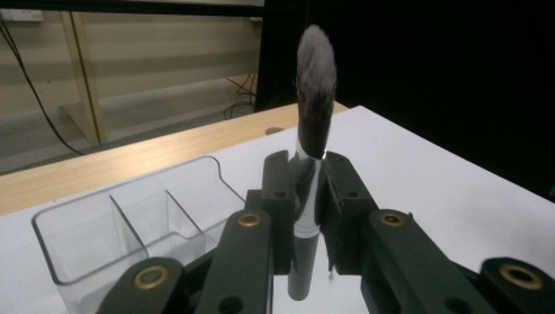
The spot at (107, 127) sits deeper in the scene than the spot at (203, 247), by 131.3 centimetres.
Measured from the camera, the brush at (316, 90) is 6.7 centimetres away.
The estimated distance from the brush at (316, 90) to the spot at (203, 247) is 17.6 centimetres.
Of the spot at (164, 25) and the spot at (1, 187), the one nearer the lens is the spot at (1, 187).
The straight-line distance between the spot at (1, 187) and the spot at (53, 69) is 104.5 centimetres.
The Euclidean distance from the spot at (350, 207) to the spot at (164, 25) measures 153.6 centimetres.
